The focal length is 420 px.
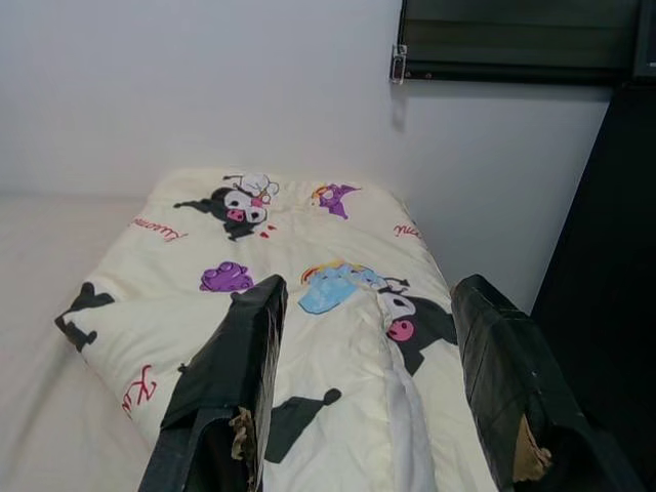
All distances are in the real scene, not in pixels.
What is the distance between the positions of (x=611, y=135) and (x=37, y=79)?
131.2cm

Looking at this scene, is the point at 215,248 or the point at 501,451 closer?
the point at 501,451

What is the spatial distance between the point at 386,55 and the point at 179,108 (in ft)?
1.611

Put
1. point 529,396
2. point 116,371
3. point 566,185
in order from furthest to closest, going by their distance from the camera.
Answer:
point 566,185, point 116,371, point 529,396

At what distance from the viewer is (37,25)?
891mm

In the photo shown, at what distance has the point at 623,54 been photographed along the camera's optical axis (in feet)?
2.972

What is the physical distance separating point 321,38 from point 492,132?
461mm

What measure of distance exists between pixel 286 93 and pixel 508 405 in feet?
3.188

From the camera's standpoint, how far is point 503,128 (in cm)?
100.0

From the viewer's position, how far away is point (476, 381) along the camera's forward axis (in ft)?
0.290

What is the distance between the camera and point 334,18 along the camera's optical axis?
0.888m

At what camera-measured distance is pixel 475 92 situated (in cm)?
96.2

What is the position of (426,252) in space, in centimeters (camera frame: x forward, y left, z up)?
(84.2, -20.3, -2.4)

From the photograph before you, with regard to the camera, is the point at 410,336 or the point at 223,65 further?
the point at 223,65

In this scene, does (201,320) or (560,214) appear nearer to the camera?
(201,320)

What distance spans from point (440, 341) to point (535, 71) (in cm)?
67.8

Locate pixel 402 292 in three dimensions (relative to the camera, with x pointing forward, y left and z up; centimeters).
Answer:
(72.9, -13.2, -9.0)

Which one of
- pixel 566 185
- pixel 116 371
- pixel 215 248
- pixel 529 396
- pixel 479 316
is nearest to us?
pixel 529 396

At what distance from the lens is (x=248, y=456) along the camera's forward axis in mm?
68

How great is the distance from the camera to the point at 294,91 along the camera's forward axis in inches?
37.82

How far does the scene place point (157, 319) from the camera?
22.32 inches

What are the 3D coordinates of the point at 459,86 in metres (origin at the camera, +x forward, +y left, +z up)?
(0.955, -0.306, 0.354)

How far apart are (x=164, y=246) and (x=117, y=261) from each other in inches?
3.46
